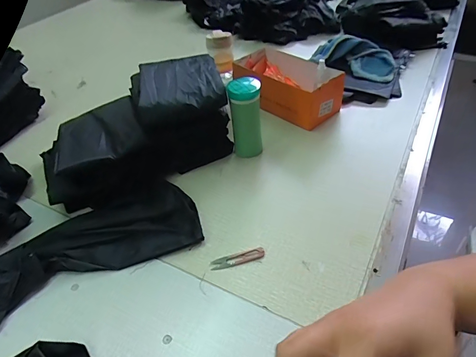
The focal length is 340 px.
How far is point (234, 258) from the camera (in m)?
0.652
